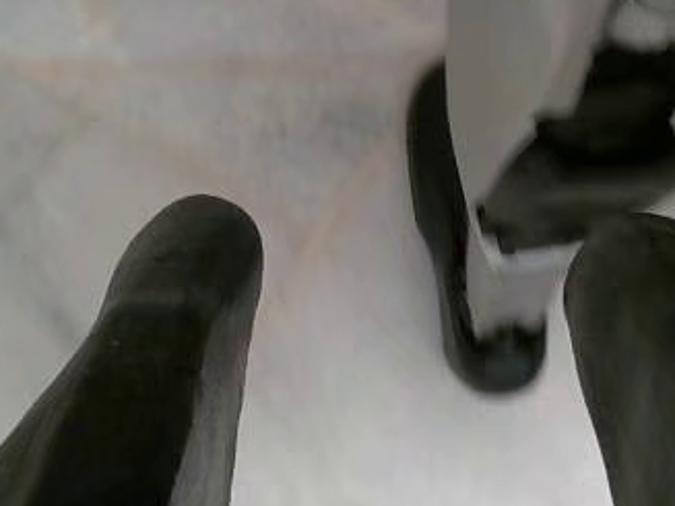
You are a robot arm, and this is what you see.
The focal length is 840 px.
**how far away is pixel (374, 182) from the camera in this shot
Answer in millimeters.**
506

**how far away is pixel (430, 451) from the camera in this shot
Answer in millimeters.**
526

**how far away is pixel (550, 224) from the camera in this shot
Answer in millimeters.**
288

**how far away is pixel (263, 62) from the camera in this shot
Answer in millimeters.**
498

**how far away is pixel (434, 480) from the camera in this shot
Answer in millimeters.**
528

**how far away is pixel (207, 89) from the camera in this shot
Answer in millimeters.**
501

